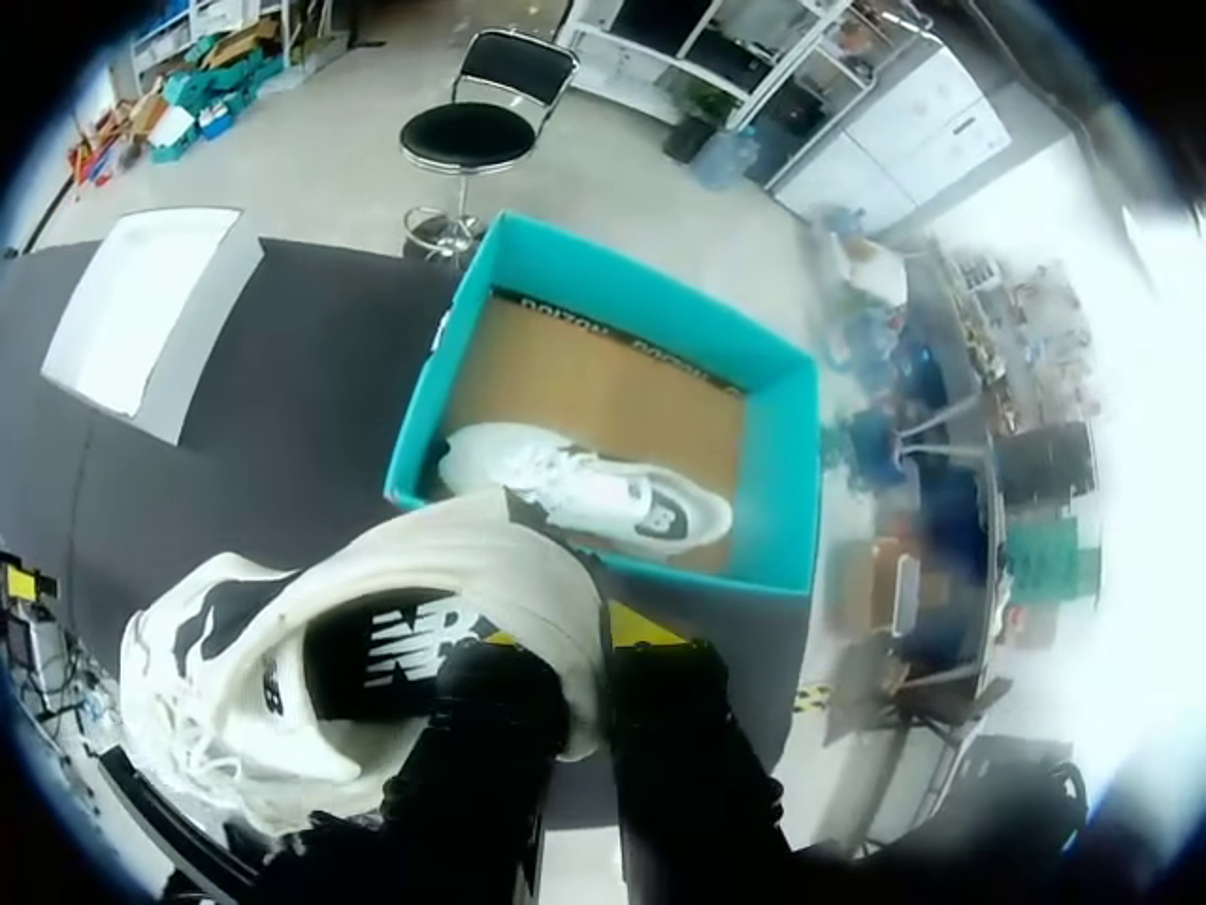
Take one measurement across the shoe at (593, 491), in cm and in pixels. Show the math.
Physical size ≈ 29.0 cm
Edge pixels: (449, 443), (722, 535)
Apparent size = √((722 − 449)² + (535 − 443)²) = 288 px
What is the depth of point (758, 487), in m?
0.486
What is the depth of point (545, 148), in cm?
154.3
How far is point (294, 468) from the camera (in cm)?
35.3
